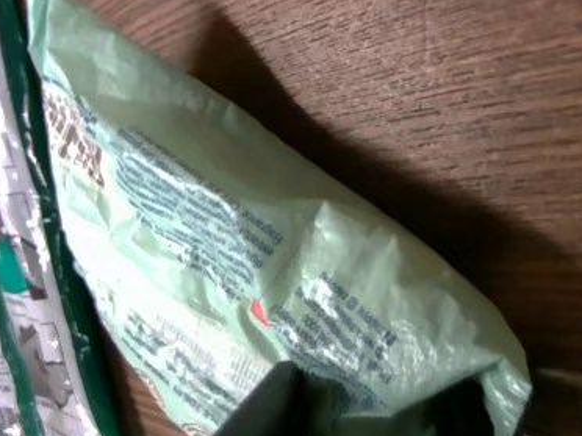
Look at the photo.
Seen from the camera, the spot at pixel (121, 25) lies further off than the spot at pixel (424, 330) by about 7.0 cm.
Seen from the camera, the spot at pixel (176, 97) lies further off than the spot at pixel (495, 363) by about 3.5 cm.
The z-distance from the camera to the spot at pixel (321, 322) is 8.4 cm.
From where the picture was taken, the spot at pixel (370, 122) is about 9.5 cm away.
Seen from the camera, the spot at pixel (473, 189) lies at a depth of 8.3 cm.
The segment joining the spot at pixel (370, 122) and the spot at pixel (495, 363) has a length of 4.8 cm.
Taking depth into account, the spot at pixel (121, 25) and the spot at pixel (473, 189) are 10.9 cm apart.
